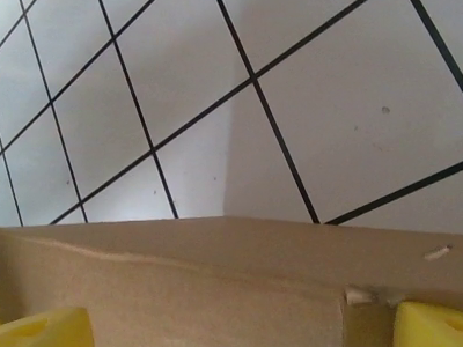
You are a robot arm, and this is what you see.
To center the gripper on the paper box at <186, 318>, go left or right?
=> Going by the photo, left.
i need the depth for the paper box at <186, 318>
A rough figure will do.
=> About 11 cm.
